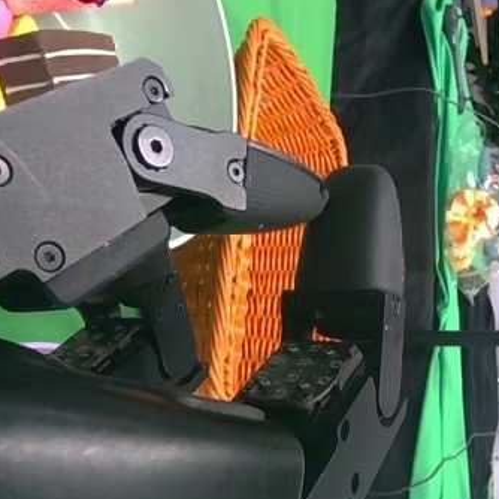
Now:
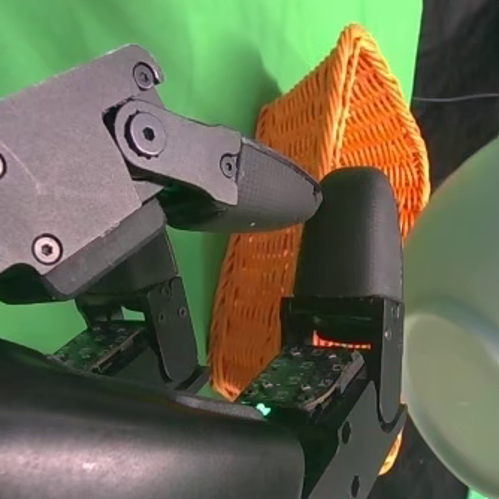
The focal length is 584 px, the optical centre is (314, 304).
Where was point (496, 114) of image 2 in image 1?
[417, 106]
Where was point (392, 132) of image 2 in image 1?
[308, 120]
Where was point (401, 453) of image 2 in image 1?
hidden
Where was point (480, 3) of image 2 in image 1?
out of view
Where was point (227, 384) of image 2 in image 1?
hidden
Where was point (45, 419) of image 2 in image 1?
on the gripper
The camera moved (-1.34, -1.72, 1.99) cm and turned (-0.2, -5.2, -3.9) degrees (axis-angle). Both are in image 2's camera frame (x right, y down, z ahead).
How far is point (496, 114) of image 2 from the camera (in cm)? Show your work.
Match in image 1: (417, 106)
Lens distortion: small
Without the rotation = (417, 106) rotated by (0.2, 5.2, 3.9) degrees = (487, 109)
Disparity in x = 487 - 496 = -9 px, too small to triangulate
Depth by eye ≈ 102.4 cm
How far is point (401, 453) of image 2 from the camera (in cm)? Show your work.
Match in image 1: hidden, so can't triangulate
Depth by eye ≈ 88.5 cm
